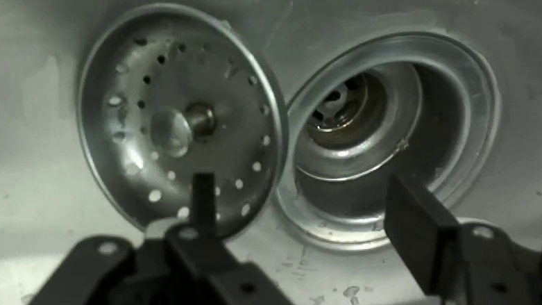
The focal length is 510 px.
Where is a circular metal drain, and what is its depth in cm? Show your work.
Location: (393, 112)
Endpoints: (277, 202), (489, 71)
Apparent span = √((489 − 277)² + (202 − 71)²) = 249 px
True span ≈ 11.3 cm
Distance from the camera = focal length × true span ÷ apparent span = 510 × 11.3 ÷ 249 = 23.1 cm
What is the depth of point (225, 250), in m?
0.114
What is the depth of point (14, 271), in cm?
22.3
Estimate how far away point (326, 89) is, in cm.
21.8
